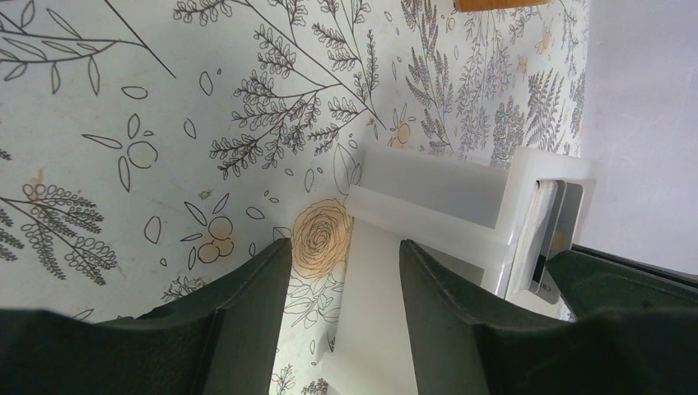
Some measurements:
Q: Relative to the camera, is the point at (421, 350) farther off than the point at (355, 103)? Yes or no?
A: No
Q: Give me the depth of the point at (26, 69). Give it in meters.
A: 0.082 m.
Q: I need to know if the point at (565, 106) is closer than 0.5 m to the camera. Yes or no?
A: Yes
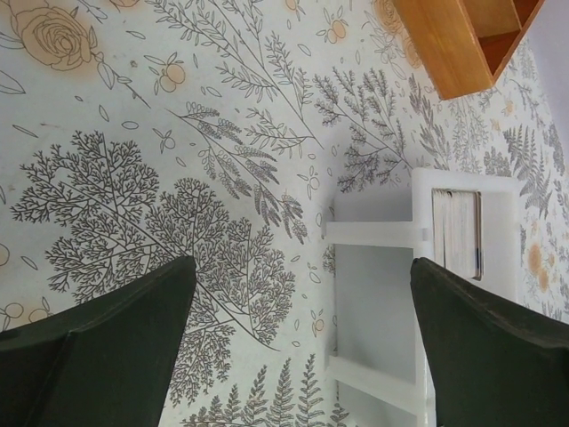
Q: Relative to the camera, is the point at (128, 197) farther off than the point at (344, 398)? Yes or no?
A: No
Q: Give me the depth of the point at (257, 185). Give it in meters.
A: 0.228 m.
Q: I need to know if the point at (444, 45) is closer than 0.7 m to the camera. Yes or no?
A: Yes
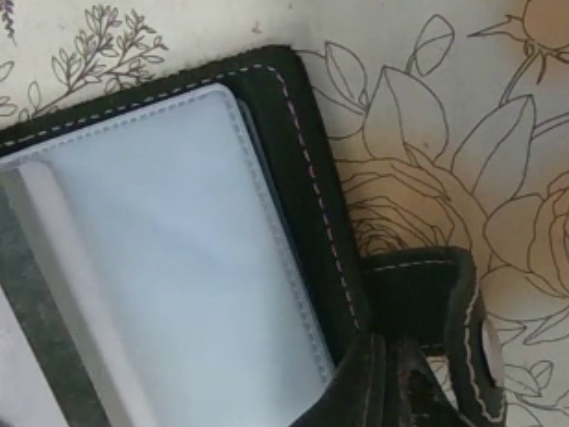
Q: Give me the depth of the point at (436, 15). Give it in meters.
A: 0.133 m.
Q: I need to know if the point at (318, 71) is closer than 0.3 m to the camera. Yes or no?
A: Yes
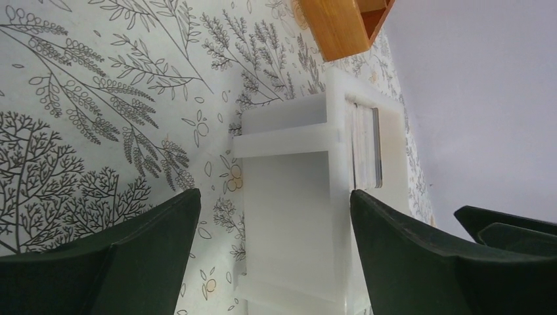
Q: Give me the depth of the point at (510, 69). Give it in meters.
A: 0.440 m.
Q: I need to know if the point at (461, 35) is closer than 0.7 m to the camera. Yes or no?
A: Yes
